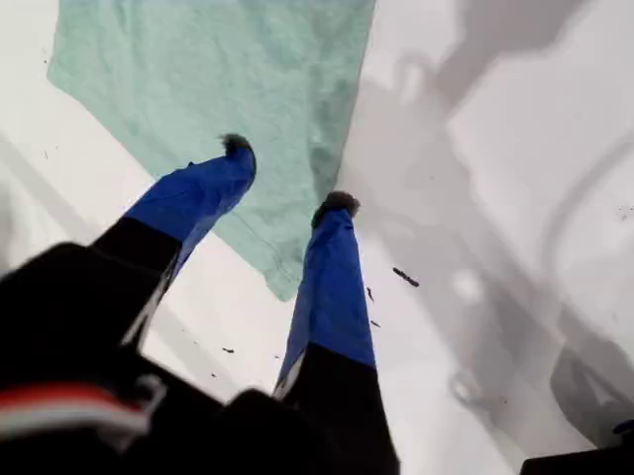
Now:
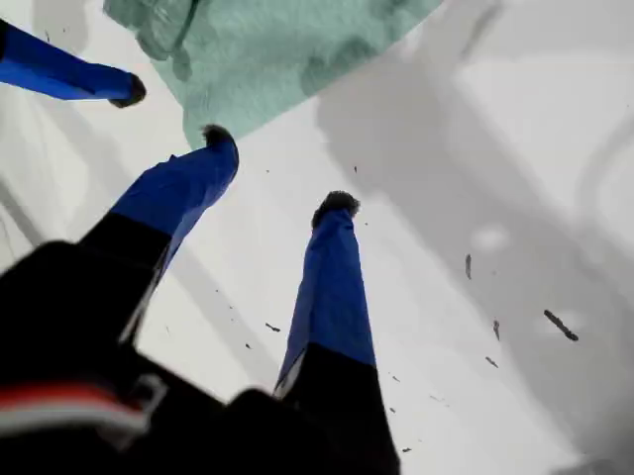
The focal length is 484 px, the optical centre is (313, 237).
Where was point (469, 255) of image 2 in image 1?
hidden
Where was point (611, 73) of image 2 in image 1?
[363, 72]
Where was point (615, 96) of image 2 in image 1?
[370, 85]
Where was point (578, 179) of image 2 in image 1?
[371, 147]
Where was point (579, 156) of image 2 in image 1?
[366, 131]
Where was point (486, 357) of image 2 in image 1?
hidden
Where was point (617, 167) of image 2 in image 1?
[388, 131]
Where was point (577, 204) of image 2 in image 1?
[377, 164]
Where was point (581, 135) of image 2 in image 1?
[363, 116]
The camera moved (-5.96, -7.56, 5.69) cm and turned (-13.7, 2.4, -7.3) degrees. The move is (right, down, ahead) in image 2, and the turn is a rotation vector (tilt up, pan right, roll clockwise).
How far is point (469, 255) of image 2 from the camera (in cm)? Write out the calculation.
Match in image 1: hidden, so can't triangulate
Depth by eye ≈ 19.6 cm
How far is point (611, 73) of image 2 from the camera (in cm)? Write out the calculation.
Match in image 1: (363, 72)
Lens distortion: small
With the camera's turn undone = (363, 72) rotated by (13.7, -2.4, 7.3) degrees = (378, -62)
Disparity in x = 378 - 611 = -233 px
Pixels from centre = 378 - 313 = 65 px
Depth = (focal length * move right - pixels from centre * move ahead) / disparity = (484 * (-5.96) - 65 * 5.69) / (-233) = (-2884.64 - 369.85) / (-233) = -3254.49 / (-233) = 14.0 cm
